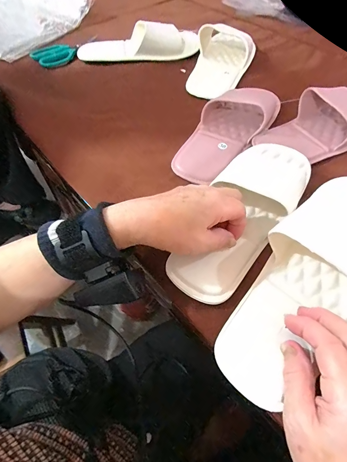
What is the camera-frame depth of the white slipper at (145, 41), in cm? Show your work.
Opposite edges: (78, 47), (199, 45)
True size across the view: about 23.9 cm
Apparent size = sqrt((199 - 78)^2 + (47 - 45)^2) = 121 px
Focal length: about 270 px
Depth = focal length * true size / apparent size = 270 * 23.9 / 121 = 53.3 cm
